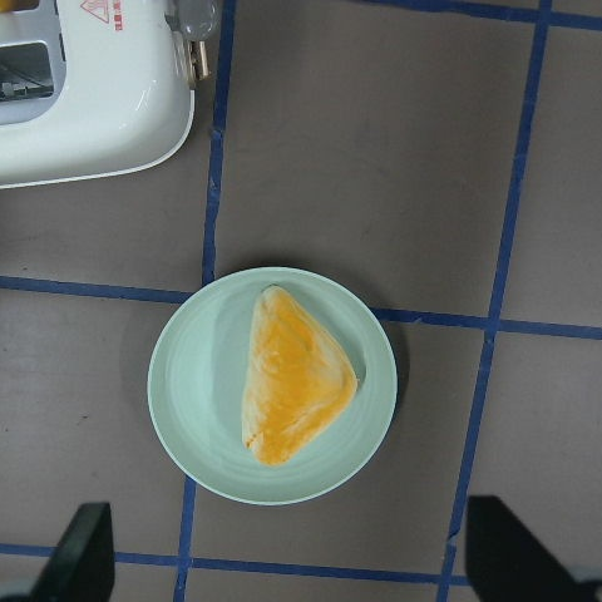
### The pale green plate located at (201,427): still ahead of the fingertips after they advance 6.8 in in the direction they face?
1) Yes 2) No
1) Yes

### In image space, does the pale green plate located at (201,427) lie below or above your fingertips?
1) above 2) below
1) above

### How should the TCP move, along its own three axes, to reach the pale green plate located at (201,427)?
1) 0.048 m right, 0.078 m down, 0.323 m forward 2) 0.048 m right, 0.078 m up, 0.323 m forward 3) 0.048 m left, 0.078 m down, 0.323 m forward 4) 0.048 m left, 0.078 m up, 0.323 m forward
3) 0.048 m left, 0.078 m down, 0.323 m forward

